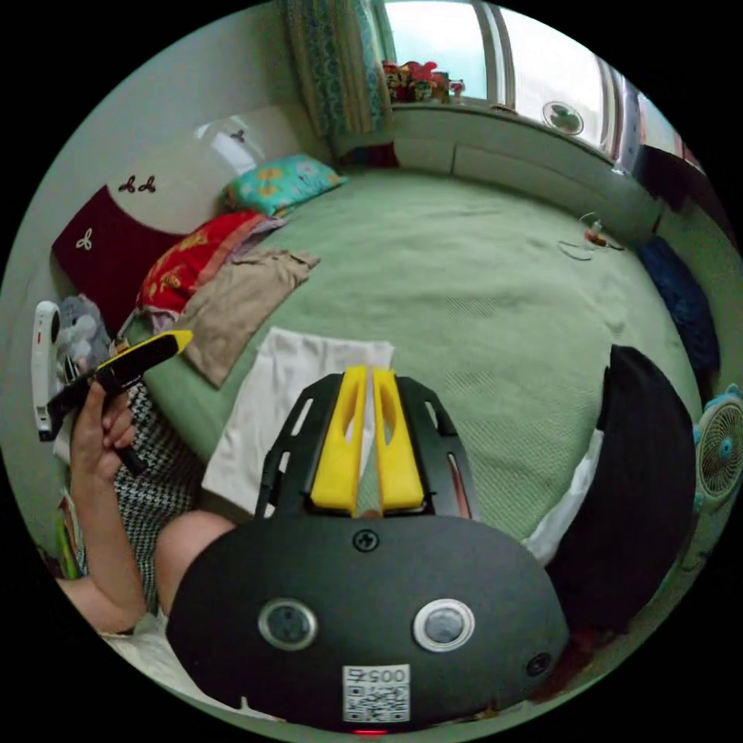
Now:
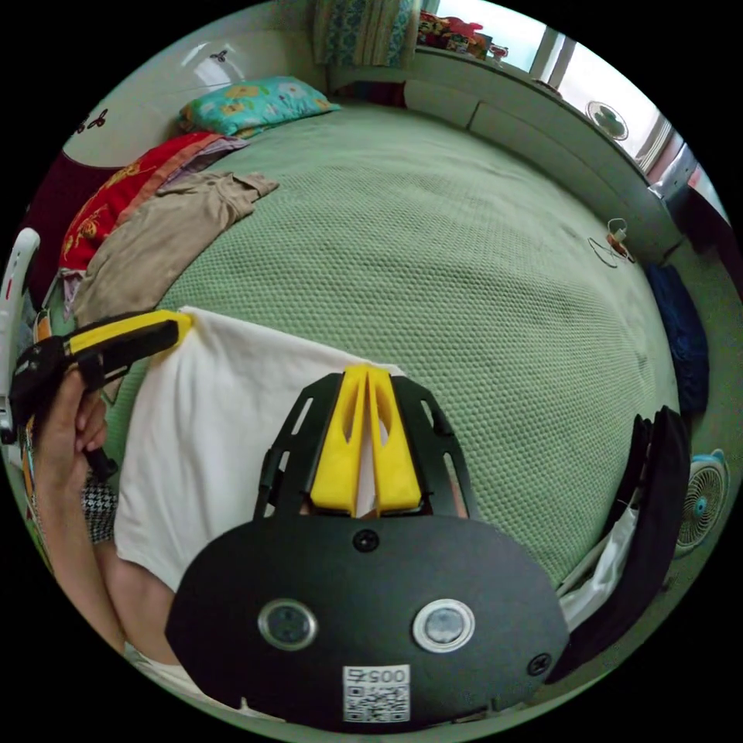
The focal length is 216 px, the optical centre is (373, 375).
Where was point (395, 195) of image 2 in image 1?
[392, 257]
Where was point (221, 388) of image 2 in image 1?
[304, 367]
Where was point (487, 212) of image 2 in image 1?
[456, 252]
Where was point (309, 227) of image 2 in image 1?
[344, 285]
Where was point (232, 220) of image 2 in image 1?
[297, 283]
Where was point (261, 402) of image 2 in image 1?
[325, 371]
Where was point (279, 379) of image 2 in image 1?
[335, 360]
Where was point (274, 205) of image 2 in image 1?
[320, 273]
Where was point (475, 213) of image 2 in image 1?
[446, 256]
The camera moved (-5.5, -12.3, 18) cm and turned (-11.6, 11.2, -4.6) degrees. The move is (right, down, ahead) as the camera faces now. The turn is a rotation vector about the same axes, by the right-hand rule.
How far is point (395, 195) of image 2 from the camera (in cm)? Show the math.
Same point in image 1: (392, 257)
Lens distortion: too large to triangulate
Depth ≈ 29.1 cm
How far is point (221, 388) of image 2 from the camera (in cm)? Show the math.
Same point in image 1: (304, 367)
Lens distortion: too large to triangulate
Depth ≈ 18.8 cm
